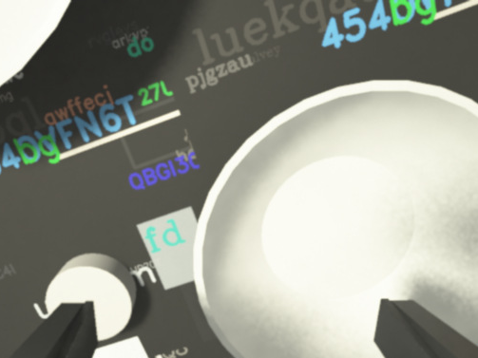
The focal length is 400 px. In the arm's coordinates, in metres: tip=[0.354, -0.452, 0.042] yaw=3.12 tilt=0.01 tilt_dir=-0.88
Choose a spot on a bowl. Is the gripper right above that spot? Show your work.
Bowl: pixel (356, 233)
Where the gripper would land: (226, 243)
Gap right in the image ≈ 0.061 m
Gap up in the image ≈ -0.001 m
Image right, in the arm's axes = (cos(yaw), sin(yaw)) = (cos(3.12), sin(3.12)) = (-1.000, 0.022)
Image up, in the arm's axes = (-sin(yaw), cos(yaw)) = (-0.022, -1.000)
Move = gap right × image right + gap up × image up = 0.061 × (-1.000, 0.022) + (-0.001) × (-0.022, -1.000) = (-0.061, 0.002) m
Goal = tip + move = (0.354, -0.452) + (-0.061, 0.002) = (0.293, -0.450) m
Length of the move = √((-0.061)² + 0.002²) = 0.061 m
Lined up (within 0.02 m)? 0.061 ≥ 0.02, so no
